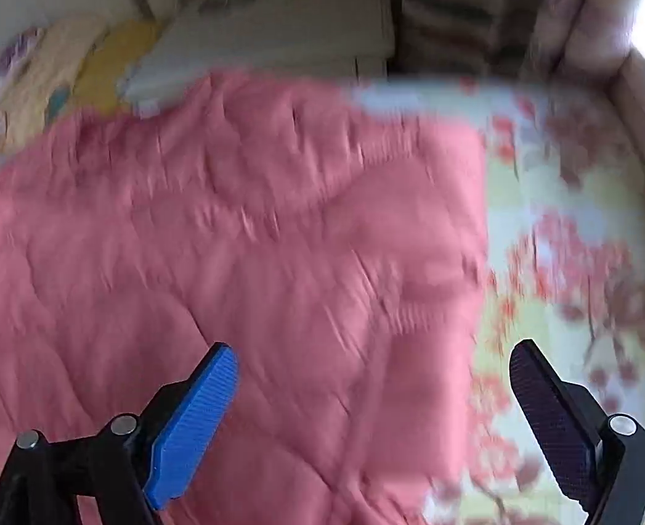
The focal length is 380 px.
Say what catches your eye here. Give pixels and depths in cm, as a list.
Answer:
- floral sheet (575, 284): 18.8 cm
- comforter (222, 284): 17.0 cm

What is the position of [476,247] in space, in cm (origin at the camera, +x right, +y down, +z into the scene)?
(7.1, -0.7, 16.8)

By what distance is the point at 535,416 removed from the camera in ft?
0.267

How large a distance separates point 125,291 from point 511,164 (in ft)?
0.816

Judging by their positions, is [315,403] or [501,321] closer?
[315,403]

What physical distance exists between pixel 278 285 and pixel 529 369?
0.108 metres

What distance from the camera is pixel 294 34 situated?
621mm

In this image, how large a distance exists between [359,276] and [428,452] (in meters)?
0.078

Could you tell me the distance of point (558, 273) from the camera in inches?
7.61

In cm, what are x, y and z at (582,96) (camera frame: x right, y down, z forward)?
(21.2, -13.9, 24.1)

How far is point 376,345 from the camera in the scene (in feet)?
0.481

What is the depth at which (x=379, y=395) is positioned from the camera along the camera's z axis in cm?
13.4

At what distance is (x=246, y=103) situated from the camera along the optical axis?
0.251 metres

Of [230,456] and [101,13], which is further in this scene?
[101,13]

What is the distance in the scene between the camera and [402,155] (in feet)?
0.599

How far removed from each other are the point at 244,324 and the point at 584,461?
0.133 metres

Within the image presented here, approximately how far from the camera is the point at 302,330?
14.9 cm

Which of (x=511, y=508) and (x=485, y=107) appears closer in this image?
(x=511, y=508)
